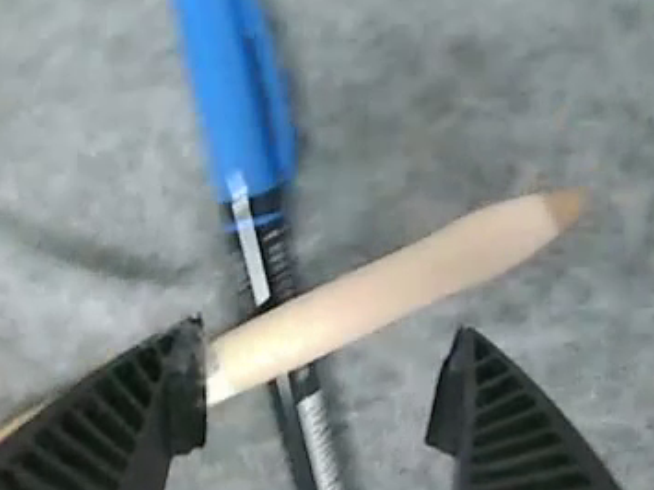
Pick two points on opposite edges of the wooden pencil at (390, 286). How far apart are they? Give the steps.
True size ~ 1.0 cm
Edge pixels: (379, 260), (404, 316)
Apparent size = sqrt((404 - 379)**2 + (316 - 260)**2) = 61 px
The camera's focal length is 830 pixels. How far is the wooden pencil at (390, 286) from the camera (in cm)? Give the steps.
Depth = focal length * true size / apparent size = 830 * 1.0 / 61 = 13.6 cm
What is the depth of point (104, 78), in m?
0.160
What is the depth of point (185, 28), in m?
0.147
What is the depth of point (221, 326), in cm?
16.7
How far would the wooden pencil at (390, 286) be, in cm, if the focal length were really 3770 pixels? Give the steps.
Depth = focal length * true size / apparent size = 3770 * 1.0 / 61 = 61.8 cm
